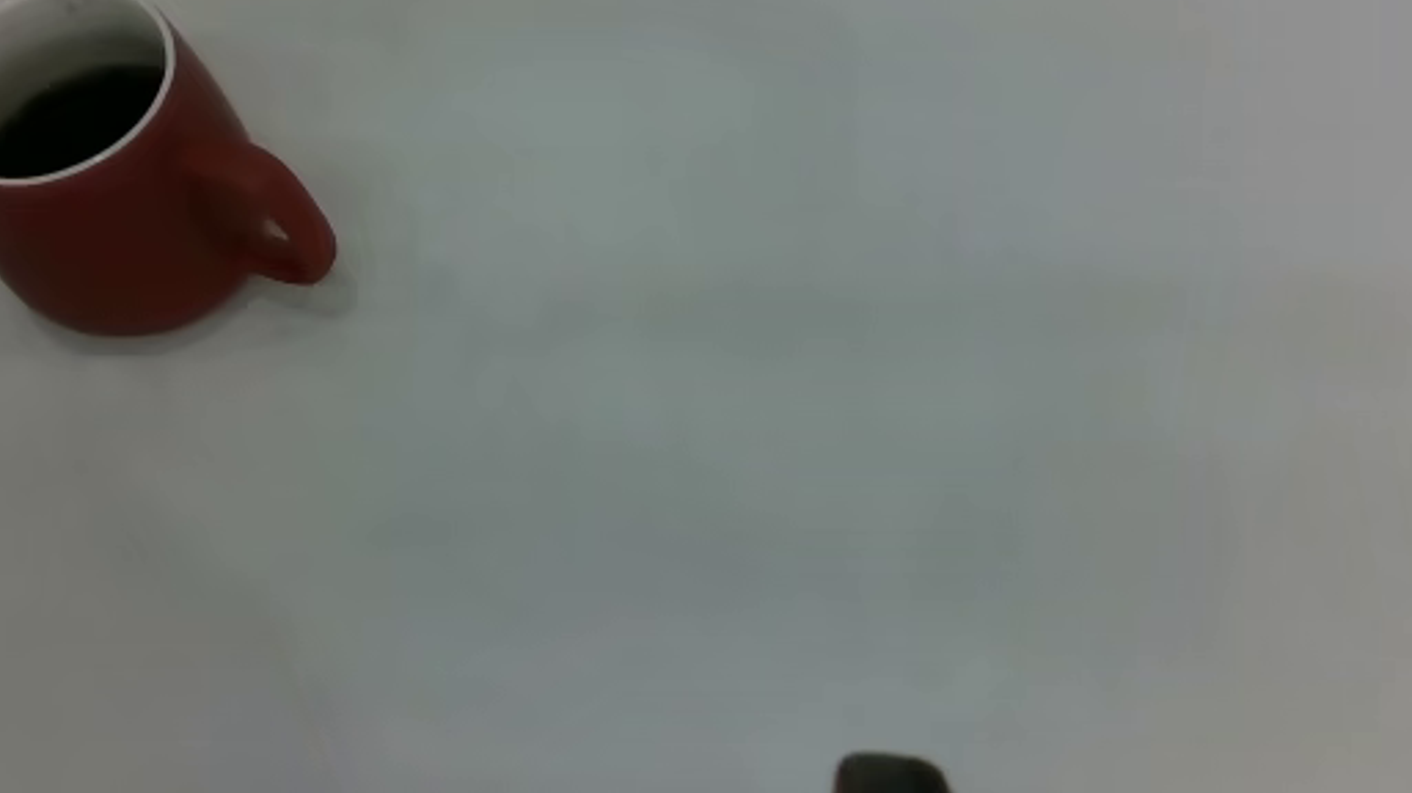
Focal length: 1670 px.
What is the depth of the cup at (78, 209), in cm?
53.1
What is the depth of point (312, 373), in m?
0.556
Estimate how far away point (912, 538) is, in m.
0.507
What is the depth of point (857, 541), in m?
0.508
